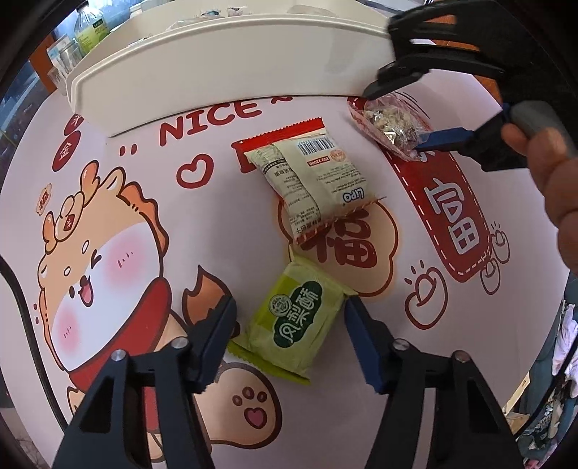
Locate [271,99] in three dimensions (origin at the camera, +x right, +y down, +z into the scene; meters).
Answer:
(-0.014, -0.133, 0.171)

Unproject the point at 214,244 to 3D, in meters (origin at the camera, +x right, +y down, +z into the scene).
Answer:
(-0.045, 0.000, 0.133)

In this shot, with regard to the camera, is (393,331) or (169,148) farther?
(169,148)

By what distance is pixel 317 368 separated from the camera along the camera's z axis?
11.7 centimetres

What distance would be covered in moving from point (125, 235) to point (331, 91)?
213 millimetres

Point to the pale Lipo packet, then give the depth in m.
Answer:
[307, 180], 0.130 m

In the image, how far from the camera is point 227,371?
11.3 centimetres

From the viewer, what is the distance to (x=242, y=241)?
0.441 ft

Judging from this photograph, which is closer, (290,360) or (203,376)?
(203,376)

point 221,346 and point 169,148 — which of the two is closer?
point 221,346

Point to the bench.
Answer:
[505, 234]

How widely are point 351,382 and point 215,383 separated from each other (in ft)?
0.273

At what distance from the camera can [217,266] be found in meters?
0.129

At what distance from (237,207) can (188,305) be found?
69 mm

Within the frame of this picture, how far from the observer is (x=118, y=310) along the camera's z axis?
0.115 meters

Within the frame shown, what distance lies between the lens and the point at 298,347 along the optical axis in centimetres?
10.4

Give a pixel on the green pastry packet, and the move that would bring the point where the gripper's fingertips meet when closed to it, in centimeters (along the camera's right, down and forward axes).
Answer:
(294, 324), offset (0.4, 0.6, -2.3)

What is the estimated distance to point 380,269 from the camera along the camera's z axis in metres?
0.136

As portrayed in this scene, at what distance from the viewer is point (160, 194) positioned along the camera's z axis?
139 millimetres

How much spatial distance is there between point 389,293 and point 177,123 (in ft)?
0.711
